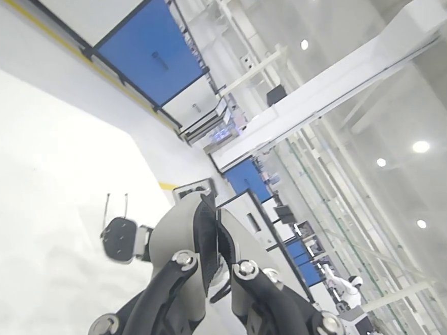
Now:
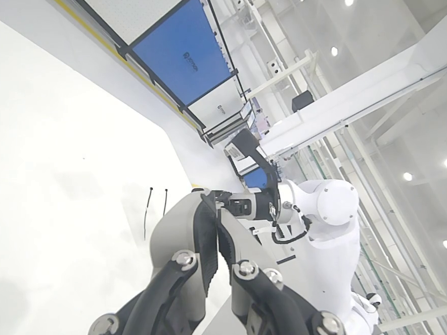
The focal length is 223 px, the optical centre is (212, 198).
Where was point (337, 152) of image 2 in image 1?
[314, 143]
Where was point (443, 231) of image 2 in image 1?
[417, 211]
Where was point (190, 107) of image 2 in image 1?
[164, 107]
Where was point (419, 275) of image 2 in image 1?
[397, 255]
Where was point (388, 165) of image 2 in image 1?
[362, 153]
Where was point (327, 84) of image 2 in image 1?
[299, 77]
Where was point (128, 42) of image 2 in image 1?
[93, 44]
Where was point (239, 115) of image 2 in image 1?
[215, 112]
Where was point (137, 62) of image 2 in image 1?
[104, 64]
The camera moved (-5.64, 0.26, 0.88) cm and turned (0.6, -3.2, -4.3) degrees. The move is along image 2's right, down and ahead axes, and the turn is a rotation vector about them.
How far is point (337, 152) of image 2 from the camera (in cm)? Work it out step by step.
Match in image 1: (314, 143)
Lens distortion: small
Without the rotation = (314, 143) rotated by (-0.6, 3.2, 4.3) degrees = (333, 152)
Shift in x = 333 - 337 = -4 px, too small to triangulate
Depth: about 406.6 cm
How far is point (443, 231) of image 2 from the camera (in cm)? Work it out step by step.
Match in image 1: (417, 211)
Lens distortion: small
Without the rotation = (417, 211) rotated by (-0.6, 3.2, 4.3) degrees = (440, 231)
Shift in x = 440 - 443 = -3 px, too small to triangulate
Depth: about 319.5 cm
